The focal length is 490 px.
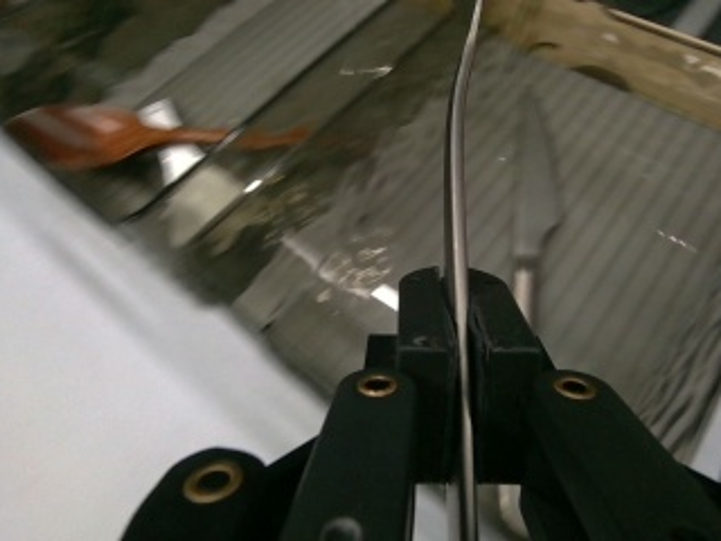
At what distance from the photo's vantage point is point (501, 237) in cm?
23.7

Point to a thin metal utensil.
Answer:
(460, 170)

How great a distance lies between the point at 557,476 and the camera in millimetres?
61

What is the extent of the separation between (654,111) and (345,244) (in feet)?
0.628

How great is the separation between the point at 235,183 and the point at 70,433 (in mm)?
131

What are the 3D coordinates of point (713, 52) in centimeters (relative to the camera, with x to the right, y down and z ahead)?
(18.7, -11.6, 24.4)

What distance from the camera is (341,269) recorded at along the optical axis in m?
0.241

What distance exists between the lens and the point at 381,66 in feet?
0.760

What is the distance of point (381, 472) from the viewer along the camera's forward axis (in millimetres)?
56

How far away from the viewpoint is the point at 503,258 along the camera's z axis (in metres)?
0.231

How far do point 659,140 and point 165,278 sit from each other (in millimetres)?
270

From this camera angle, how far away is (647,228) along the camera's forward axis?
231mm

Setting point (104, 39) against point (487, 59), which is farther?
point (104, 39)

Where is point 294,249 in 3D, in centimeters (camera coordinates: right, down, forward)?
(-3.3, -1.1, 24.9)

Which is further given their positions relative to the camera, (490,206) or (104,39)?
(104,39)

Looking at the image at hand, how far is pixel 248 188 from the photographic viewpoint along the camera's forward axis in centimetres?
21.3

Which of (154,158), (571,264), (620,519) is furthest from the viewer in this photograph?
(154,158)
